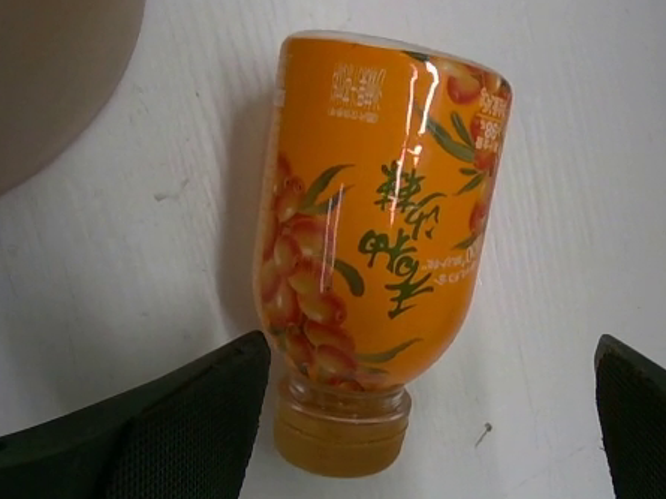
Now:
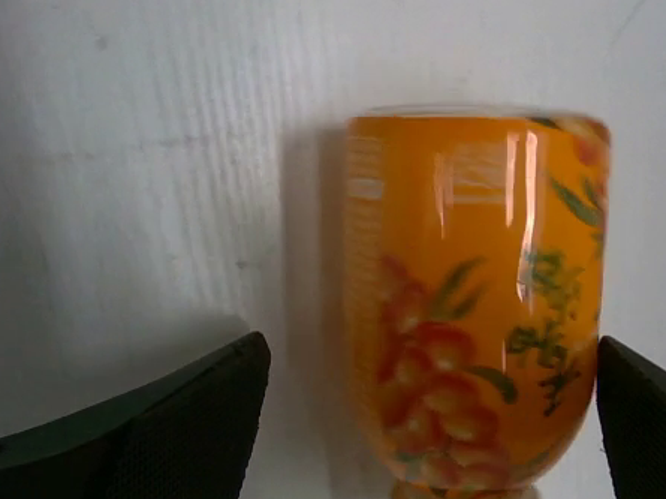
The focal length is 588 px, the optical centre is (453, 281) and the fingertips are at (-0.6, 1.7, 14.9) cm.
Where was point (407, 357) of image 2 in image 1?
[281, 242]
